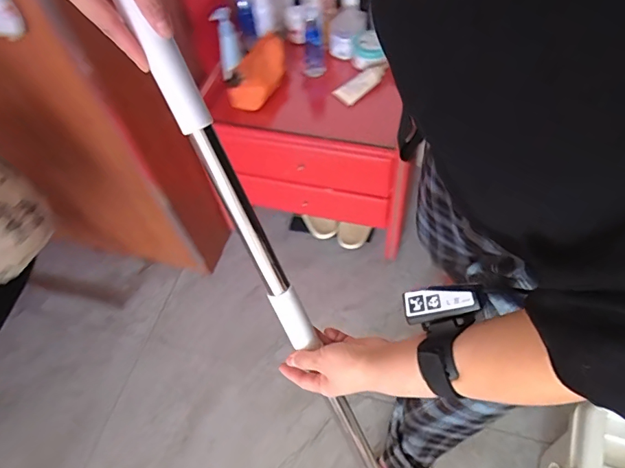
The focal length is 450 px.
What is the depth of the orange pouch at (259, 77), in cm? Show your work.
Edges: (281, 37), (234, 108)
Actual size ≈ 20.0 cm
Size in pixels = √((281 - 234)² + (108 - 37)²) = 85 px
Distance from the camera = focal length × actual size / size in pixels = 450 × 20.0 / 85 = 105.9 cm
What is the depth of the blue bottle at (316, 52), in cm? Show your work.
Edges: (315, 20), (315, 77)
Actual size ≈ 13.7 cm
Size in pixels = 77 - 20 = 57 px
Distance from the camera = focal length × actual size / size in pixels = 450 × 13.7 / 57 = 108.2 cm
